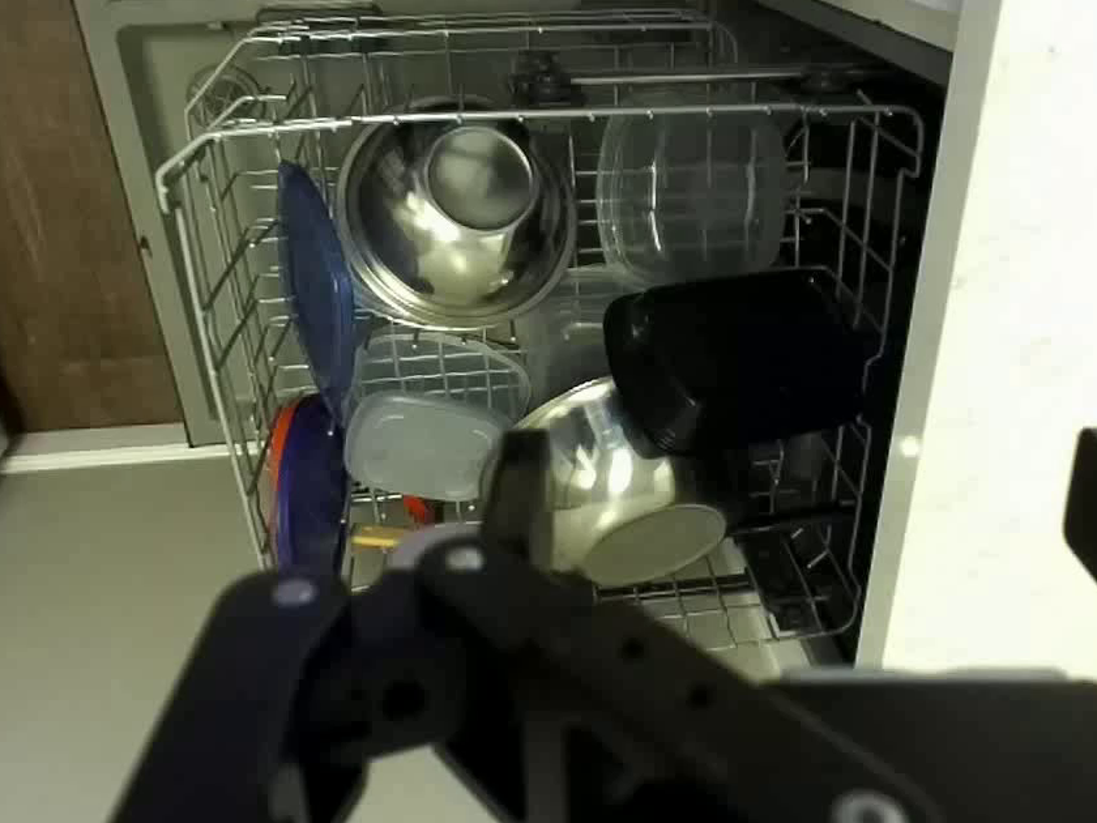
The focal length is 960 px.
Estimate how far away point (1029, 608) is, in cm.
64.4
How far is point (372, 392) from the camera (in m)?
0.819
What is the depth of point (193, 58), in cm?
111.8
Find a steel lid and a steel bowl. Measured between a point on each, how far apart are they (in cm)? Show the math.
Steel lid: at (451, 231), depth ≈ 75.4 cm
Steel bowl: at (619, 494), depth ≈ 82.4 cm
Gap across the image ≈ 25.2 cm
Depth gap = 82.4 − 75.4 = 7.0 cm
Total distance = √(gap across the image² + depth gap²) = √(25.2² + 7.0²) = 26.2 cm
